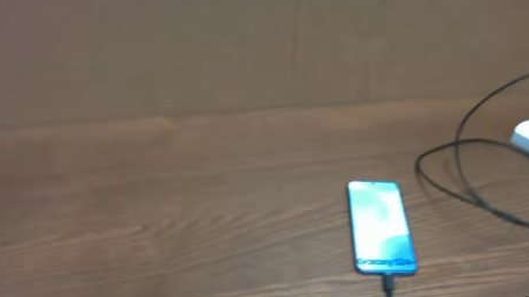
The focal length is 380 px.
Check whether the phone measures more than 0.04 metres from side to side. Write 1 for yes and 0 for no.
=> 1
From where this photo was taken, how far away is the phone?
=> 0.494 metres.
